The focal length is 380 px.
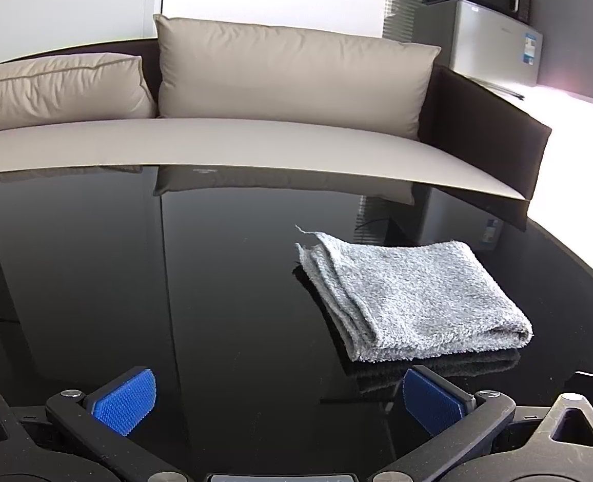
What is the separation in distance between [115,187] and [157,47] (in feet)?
3.300

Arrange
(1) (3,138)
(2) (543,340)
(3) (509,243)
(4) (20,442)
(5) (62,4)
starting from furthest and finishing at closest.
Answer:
(5) (62,4), (1) (3,138), (3) (509,243), (2) (543,340), (4) (20,442)

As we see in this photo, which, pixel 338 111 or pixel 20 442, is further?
pixel 338 111

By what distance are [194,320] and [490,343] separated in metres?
0.215

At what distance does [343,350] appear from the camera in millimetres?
244

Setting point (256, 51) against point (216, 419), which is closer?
point (216, 419)

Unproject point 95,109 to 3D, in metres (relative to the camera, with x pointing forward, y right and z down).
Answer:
(1.081, -0.643, -0.445)

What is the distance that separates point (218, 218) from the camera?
41.5 cm

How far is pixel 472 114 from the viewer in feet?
3.705

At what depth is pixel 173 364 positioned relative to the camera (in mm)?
218

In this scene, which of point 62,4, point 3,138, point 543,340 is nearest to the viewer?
point 543,340

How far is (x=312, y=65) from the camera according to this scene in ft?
3.849

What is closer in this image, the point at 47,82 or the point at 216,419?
the point at 216,419

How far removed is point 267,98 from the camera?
3.950 ft

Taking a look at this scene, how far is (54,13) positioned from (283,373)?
70.38 inches

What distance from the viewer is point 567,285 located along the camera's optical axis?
0.361m

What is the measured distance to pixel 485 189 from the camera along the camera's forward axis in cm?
84.9

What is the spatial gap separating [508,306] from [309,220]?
0.232 meters

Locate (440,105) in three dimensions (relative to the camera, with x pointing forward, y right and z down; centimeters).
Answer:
(133.2, 54.5, -52.1)

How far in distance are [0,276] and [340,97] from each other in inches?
45.29

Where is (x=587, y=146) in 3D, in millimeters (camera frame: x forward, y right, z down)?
(1206, 1177, -419)

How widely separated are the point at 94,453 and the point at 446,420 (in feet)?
0.322

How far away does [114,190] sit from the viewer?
47.6cm
